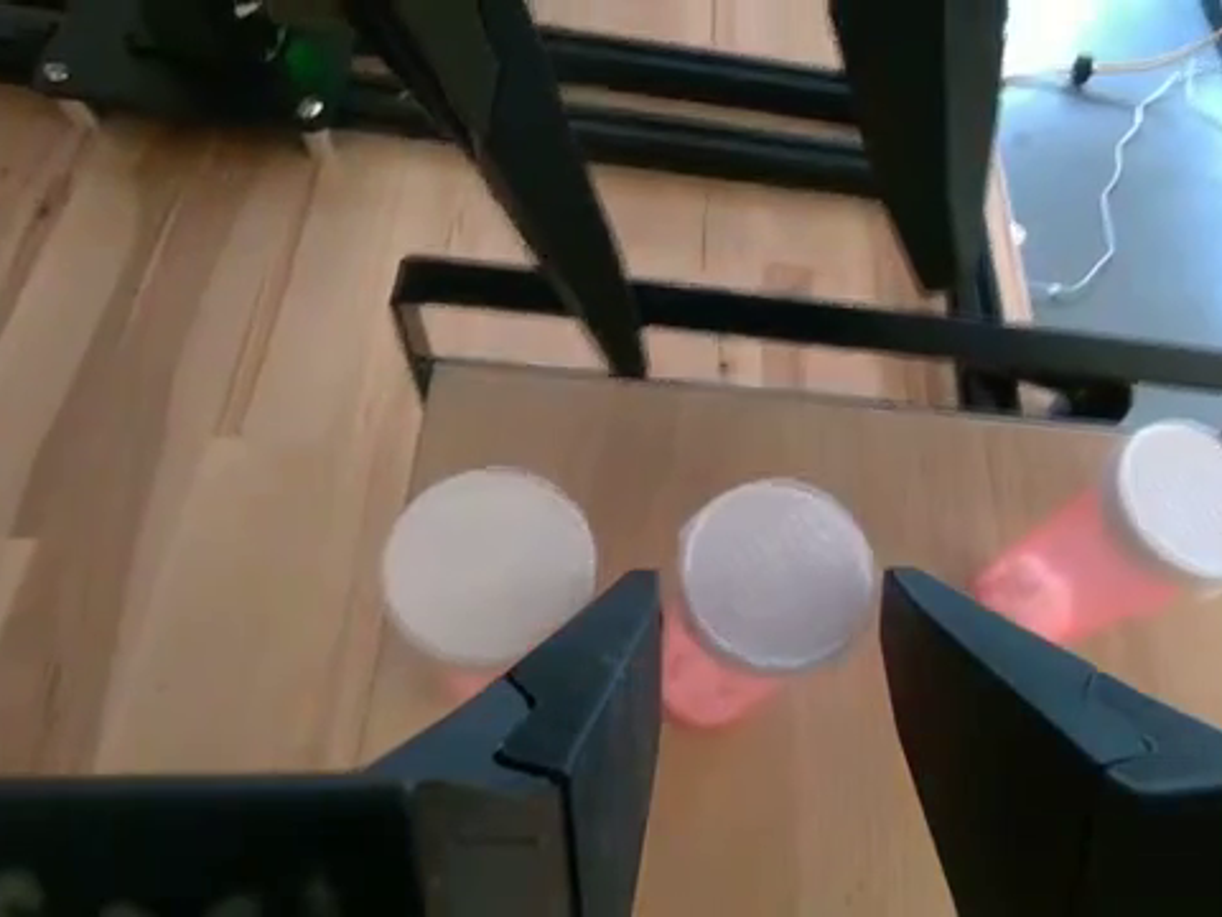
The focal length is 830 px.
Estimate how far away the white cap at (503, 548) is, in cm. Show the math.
True size ≈ 2.7 cm
Endpoints: (399, 629), (569, 499)
Apparent size = √((569 − 399)² + (629 − 499)²) = 214 px
Distance from the camera = focal length × true size / apparent size = 830 × 2.7 / 214 = 10.5 cm
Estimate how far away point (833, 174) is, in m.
0.42
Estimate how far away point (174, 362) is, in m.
0.33
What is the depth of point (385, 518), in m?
0.32
